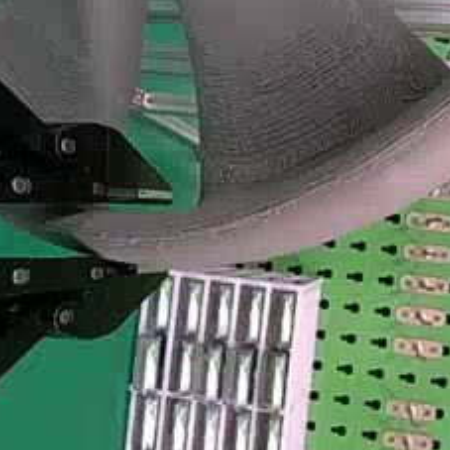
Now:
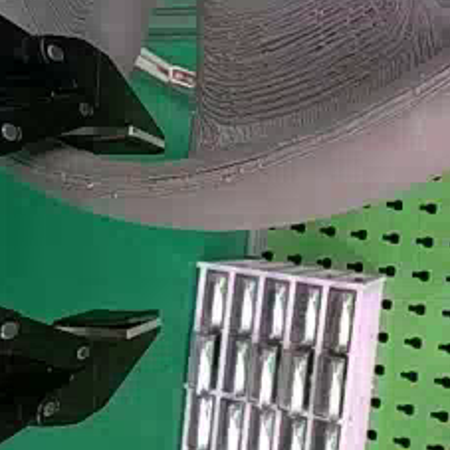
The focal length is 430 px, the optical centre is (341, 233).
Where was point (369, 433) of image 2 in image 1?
[309, 424]
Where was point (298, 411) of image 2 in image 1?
[243, 405]
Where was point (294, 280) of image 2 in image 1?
[238, 283]
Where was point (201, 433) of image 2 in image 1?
[146, 432]
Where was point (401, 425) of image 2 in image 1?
[338, 415]
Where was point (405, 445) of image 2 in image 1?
[342, 432]
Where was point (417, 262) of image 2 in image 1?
[352, 265]
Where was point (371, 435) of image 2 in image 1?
[310, 425]
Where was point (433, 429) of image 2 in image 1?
[366, 416]
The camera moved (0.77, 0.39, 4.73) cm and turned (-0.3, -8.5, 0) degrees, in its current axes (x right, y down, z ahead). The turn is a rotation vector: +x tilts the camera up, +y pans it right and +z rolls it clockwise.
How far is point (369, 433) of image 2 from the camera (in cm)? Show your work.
Match in image 1: (309, 424)
Lens distortion: small
With the camera's turn undone = (309, 424) rotated by (0.3, 8.5, 0) degrees = (373, 421)
Shift in y = 421 - 433 = -12 px
Pixels from centre = 421 - 233 = 188 px
Depth = (focal length * move down - pixels from centre * move ahead) / shift = (430 * 0.39 - 188 * 4.73) / (-12) = (167.7 - 889.24) / (-12) = -721.54 / (-12) = 60.1 cm
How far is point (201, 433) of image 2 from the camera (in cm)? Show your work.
Match in image 1: (146, 432)
Lens distortion: small
With the camera's turn undone = (146, 432) rotated by (0.3, 8.5, 0) degrees = (219, 419)
Shift in x = 219 - 201 = 18 px
Pixels from centre = 219 - 341 = -122 px
Depth = (focal length * move right - pixels from centre * move ahead) / shift = (430 * 0.77 - (-122) * 4.73) / 18 = (331.1 - (-577.06)) / 18 = 908.16 / 18 = 50.5 cm
